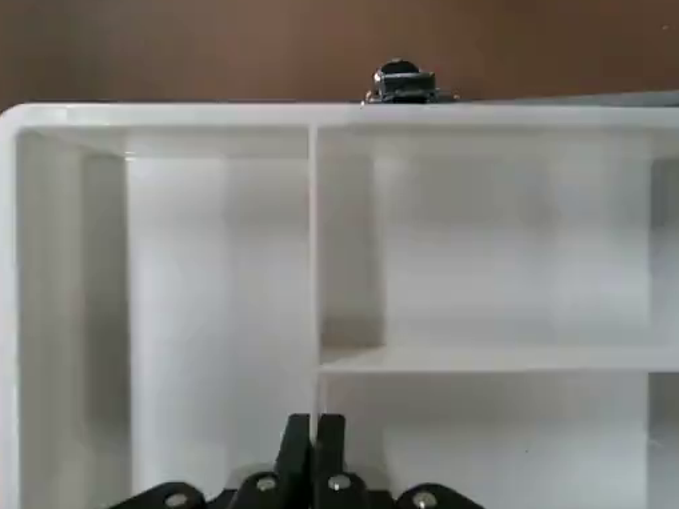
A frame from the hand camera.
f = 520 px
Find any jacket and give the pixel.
Jacket not found

Is the spot at pixel x=451, y=377 more than 40 centimetres from where the picture was taken?
No

